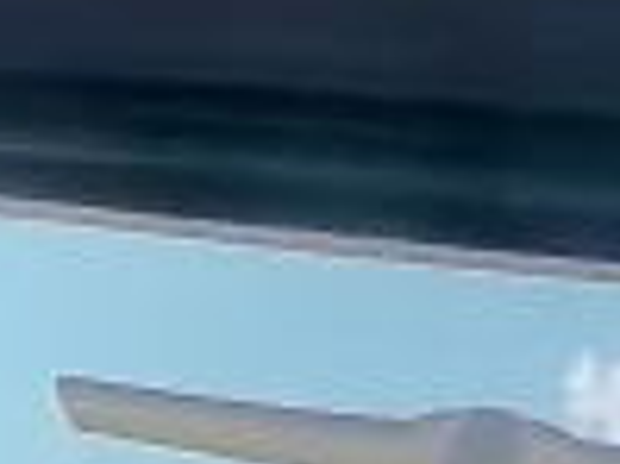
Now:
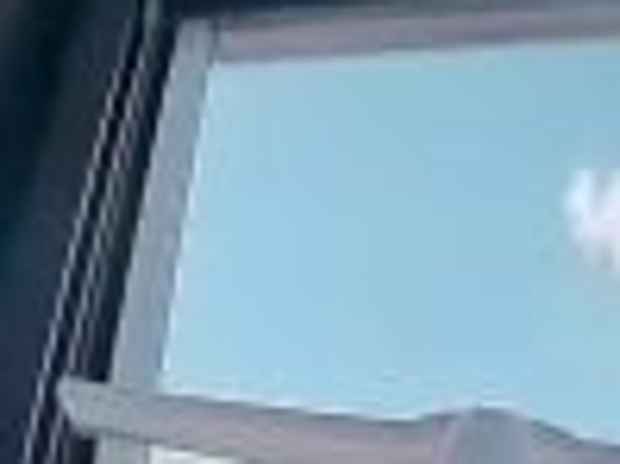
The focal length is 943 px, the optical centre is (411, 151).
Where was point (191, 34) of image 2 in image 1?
out of view
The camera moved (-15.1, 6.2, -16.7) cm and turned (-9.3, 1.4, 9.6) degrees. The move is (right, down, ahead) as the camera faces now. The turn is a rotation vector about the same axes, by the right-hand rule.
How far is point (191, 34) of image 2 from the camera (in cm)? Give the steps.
In image 1: out of view, so can't triangulate
Depth ~ 47.0 cm
